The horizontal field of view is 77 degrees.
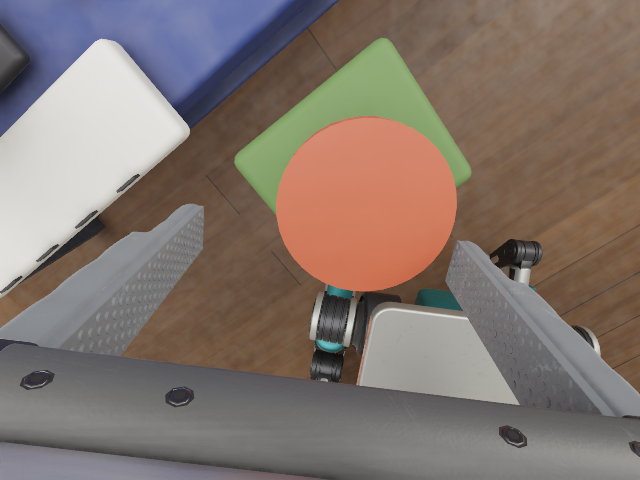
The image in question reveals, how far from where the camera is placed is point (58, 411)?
0.206ft

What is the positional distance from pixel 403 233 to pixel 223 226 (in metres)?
1.01

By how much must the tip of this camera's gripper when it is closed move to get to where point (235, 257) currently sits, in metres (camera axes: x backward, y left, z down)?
(-0.978, 0.254, 0.049)

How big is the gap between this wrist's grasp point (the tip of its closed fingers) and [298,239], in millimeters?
18

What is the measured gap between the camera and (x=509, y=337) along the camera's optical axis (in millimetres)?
142

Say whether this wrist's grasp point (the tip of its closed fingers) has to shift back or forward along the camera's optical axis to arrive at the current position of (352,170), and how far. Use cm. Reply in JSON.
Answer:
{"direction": "back", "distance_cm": 2.3}

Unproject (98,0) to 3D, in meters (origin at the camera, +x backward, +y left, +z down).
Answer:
(-0.305, 0.168, -0.182)

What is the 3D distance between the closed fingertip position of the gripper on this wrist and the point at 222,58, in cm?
20.1

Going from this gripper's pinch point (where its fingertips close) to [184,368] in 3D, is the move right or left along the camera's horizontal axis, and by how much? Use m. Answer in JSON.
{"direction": "left", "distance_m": 0.030}

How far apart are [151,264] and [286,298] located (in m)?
1.11

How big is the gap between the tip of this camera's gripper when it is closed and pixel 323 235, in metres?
0.01

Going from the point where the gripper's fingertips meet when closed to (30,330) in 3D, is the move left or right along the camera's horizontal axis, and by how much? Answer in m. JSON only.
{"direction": "left", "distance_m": 0.073}

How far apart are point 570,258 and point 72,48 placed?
1270mm

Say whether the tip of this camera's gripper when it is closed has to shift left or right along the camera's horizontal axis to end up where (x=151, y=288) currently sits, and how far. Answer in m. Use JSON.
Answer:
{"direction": "left", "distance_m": 0.064}

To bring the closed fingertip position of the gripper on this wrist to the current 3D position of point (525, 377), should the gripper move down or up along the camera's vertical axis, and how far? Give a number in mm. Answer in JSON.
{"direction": "down", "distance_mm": 42}

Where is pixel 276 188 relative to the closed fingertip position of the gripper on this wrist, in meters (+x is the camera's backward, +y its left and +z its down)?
(-0.092, 0.037, -0.041)

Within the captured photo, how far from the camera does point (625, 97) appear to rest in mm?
1008

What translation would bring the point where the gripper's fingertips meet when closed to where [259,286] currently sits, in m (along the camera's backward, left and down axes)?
(-1.011, 0.188, 0.139)

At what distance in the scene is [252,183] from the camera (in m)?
0.30

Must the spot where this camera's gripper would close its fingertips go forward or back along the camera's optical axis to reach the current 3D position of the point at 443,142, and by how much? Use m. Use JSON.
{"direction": "forward", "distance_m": 0.077}
